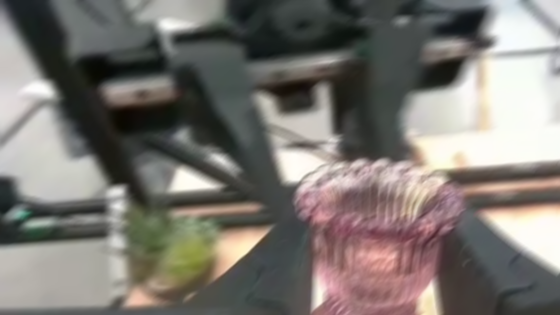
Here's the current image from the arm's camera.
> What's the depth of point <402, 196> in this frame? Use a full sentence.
By my estimate, point <402, 196> is 0.104 m from the camera.
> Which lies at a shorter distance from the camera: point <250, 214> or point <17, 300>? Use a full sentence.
Out of point <250, 214> and point <17, 300>, closest to the camera is point <250, 214>.
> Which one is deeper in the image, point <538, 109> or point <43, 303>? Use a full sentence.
Depth comparison of point <43, 303> and point <538, 109>: the farther is point <538, 109>.
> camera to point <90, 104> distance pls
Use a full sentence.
Looking through the camera, point <90, 104> is about 0.537 m away.
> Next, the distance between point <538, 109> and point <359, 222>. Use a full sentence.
The straight-line distance between point <538, 109> and point <359, 222> is 2.491 m.
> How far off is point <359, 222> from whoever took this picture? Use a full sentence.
Point <359, 222> appears at a camera distance of 0.090 m.
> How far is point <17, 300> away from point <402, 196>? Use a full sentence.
The real-world distance between point <17, 300> and point <402, 196> is approximately 1.984 m.
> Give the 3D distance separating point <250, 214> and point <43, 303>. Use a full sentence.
A string stretched from point <250, 214> to point <43, 303> would measure 1.393 m.
